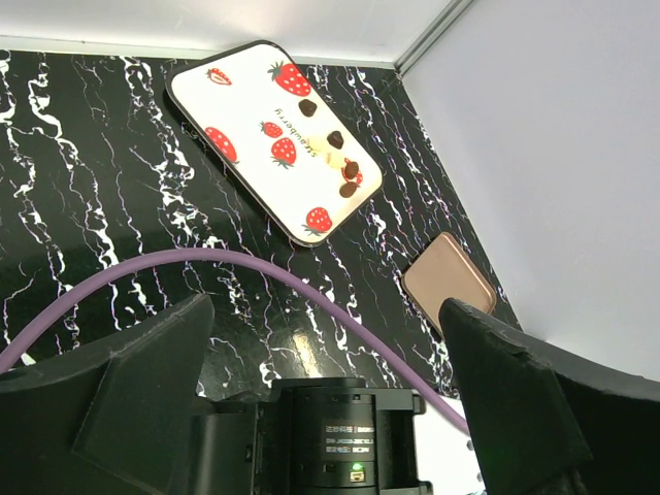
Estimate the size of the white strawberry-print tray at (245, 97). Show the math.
Physical size ≈ 35.5 cm
Edges: (213, 57), (347, 218)
Apparent size = √((347 − 213)² + (218 − 57)²) = 209 px
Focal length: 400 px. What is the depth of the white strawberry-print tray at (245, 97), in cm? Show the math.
Depth = focal length × physical size ÷ apparent size = 400 × 35.5 ÷ 209 = 67.9 cm
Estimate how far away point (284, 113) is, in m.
0.720
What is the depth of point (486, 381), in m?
0.107
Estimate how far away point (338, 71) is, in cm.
84.6
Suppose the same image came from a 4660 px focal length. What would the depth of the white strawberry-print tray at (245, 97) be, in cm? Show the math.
Depth = focal length × physical size ÷ apparent size = 4660 × 35.5 ÷ 209 = 791.5 cm
